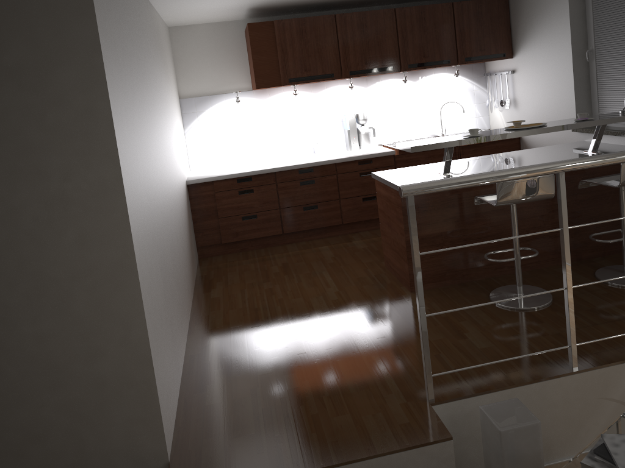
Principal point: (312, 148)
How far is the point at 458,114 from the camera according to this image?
6.23m

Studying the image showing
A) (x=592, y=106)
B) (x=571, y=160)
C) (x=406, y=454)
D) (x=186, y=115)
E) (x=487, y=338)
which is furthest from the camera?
(x=186, y=115)

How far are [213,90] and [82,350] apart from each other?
3823 millimetres

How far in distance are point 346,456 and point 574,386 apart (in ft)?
4.03

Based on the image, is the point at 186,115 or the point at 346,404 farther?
the point at 186,115

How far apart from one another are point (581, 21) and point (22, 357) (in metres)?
4.75

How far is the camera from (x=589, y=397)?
8.72 ft

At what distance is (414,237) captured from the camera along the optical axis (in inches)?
96.2

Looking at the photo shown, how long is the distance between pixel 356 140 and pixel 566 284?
3387mm

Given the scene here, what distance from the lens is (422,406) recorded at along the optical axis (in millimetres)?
2500

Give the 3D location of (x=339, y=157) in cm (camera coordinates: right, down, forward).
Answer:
(27, 9, 544)

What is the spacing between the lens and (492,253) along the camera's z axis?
3659 mm

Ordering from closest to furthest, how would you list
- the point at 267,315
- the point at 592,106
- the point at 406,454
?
the point at 406,454, the point at 267,315, the point at 592,106

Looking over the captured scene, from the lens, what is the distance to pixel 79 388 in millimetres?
2235

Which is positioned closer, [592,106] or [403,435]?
[403,435]

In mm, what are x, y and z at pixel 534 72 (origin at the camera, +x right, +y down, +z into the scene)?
(2192, -756, 5279)

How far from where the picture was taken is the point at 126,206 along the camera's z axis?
2198mm

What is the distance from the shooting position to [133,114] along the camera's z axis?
8.74 feet

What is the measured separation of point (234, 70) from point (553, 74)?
10.5ft

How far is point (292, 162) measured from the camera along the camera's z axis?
550cm

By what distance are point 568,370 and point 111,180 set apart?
2348 mm

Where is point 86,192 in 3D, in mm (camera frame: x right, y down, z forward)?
(-915, 177, 2167)

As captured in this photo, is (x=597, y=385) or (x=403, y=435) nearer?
(x=403, y=435)
